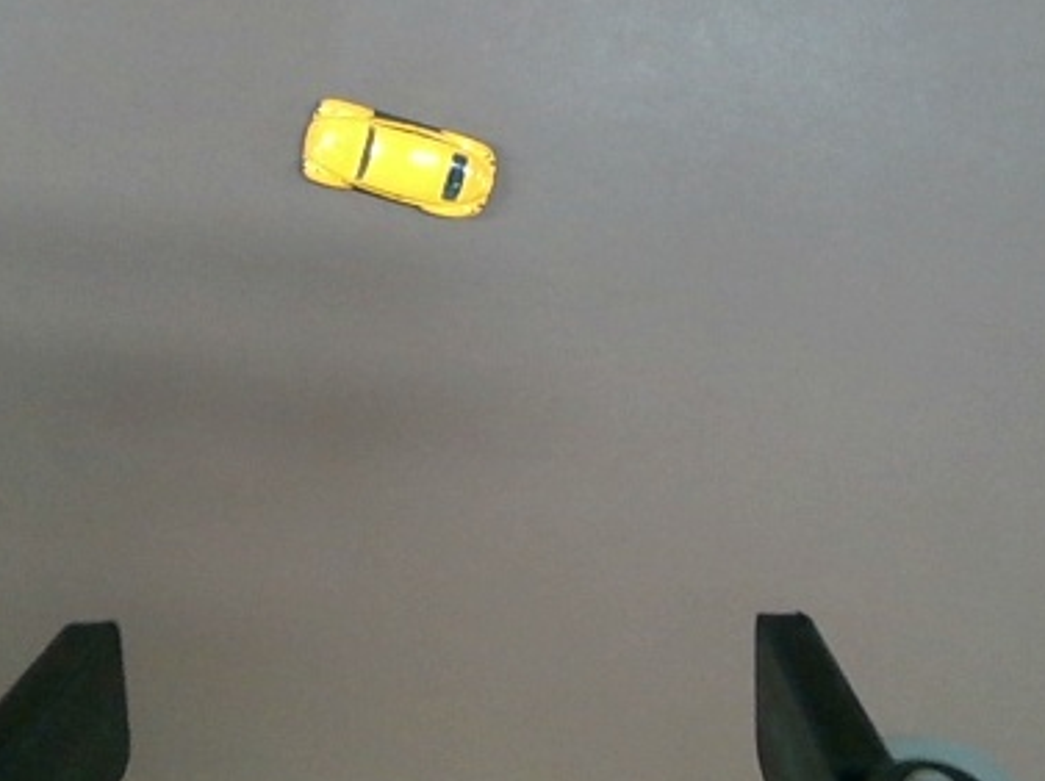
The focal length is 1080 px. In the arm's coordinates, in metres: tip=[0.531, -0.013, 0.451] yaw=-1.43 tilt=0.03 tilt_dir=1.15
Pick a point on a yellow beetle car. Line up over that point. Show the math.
Yellow beetle car: at (436, 170)
Going straight down, the gripper lands at: (505, 266)
Gap right in the image ≈ -0.035 m
Gap up in the image ≈ 0.057 m
Image right, in the arm's axes = (cos(yaw), sin(yaw)) = (cos(-1.43), sin(-1.43)) = (0.140, -0.990)
Image up, in the arm's axes = (-sin(yaw), cos(yaw)) = (0.990, 0.140)
Move = gap right × image right + gap up × image up = -0.035 × (0.140, -0.990) + 0.057 × (0.990, 0.140) = (0.052, 0.043) m
Goal = tip + move = (0.531, -0.013) + (0.052, 0.043) = (0.583, 0.030) m
Length of the move = √(0.052² + 0.043²) = 0.067 m
Lined up to begin with (within 0.02 m)? 0.067 ≥ 0.02, so no
